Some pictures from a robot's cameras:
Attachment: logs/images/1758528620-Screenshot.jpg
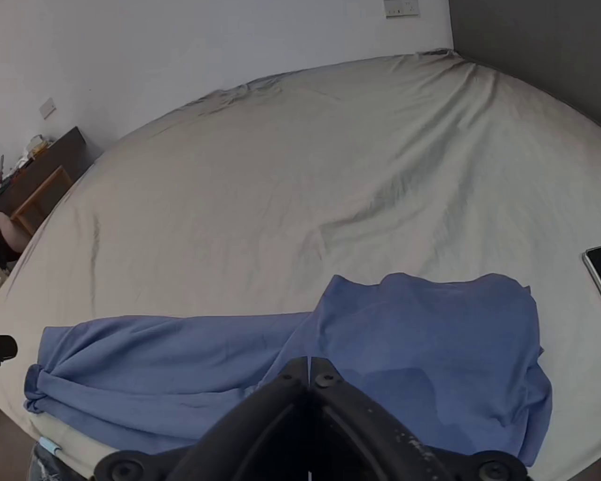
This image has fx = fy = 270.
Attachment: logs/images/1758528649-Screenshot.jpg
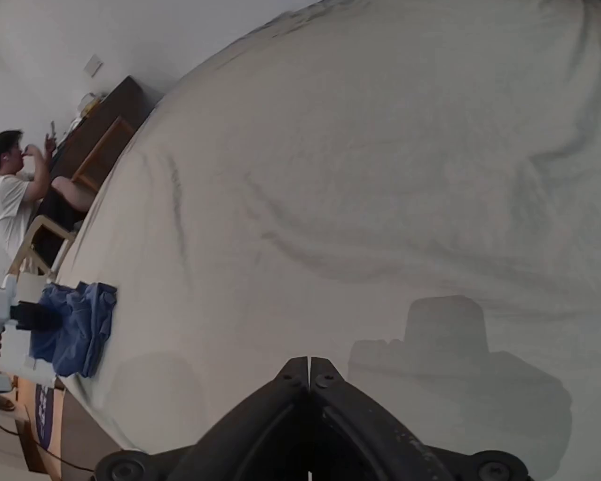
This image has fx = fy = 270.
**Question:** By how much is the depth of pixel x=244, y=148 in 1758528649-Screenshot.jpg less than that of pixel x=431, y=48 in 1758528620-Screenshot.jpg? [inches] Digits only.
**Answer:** 25.0

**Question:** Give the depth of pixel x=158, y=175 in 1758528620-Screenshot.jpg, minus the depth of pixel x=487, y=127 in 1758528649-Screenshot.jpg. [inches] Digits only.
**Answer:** 16.4

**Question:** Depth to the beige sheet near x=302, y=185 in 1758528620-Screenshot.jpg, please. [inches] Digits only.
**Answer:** 16.0

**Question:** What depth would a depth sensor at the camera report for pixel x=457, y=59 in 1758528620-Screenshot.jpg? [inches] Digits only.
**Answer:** 34.3

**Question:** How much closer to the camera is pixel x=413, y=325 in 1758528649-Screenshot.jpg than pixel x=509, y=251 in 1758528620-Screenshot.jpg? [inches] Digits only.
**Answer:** 2.9

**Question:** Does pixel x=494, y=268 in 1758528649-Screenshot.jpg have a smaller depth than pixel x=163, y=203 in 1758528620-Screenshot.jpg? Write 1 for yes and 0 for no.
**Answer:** 1

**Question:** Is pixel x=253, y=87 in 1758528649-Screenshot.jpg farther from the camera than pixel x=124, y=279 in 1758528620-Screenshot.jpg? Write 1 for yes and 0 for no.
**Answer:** 1

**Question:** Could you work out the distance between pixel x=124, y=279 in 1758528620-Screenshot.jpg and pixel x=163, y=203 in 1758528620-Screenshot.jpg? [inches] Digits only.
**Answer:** 7.5

